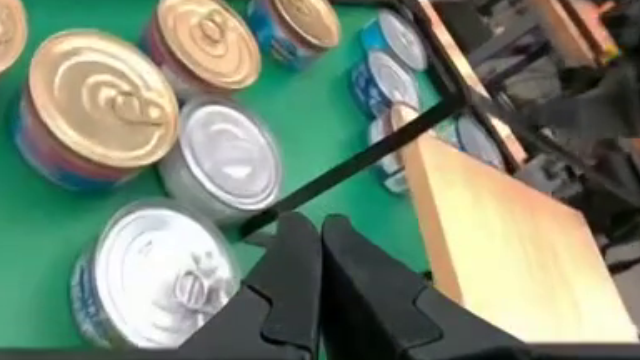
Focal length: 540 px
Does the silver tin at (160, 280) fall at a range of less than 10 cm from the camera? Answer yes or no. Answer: no
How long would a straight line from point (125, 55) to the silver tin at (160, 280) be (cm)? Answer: around 13.2 cm
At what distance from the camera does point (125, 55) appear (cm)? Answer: around 30.2 cm
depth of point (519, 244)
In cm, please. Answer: around 30.6 cm
